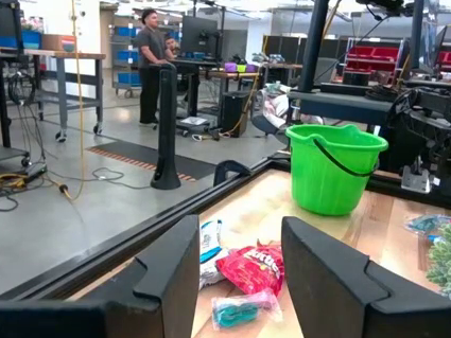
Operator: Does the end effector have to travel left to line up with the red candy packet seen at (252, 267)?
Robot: No.
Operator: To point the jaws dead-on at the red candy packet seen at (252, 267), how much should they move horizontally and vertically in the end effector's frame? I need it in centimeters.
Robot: 3.4 centimeters right / 17.6 centimeters down.
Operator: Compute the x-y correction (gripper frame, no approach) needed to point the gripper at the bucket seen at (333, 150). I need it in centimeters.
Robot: 17.3 centimeters right / 9.3 centimeters down.
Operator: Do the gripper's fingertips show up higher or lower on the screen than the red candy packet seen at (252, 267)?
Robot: Higher.
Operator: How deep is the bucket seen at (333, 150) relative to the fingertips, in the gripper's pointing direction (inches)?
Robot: Around 15.8 inches.
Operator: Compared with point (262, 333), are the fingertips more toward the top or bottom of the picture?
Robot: Top.
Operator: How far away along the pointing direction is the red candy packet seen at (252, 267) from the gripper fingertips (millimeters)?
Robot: Around 227 millimeters.
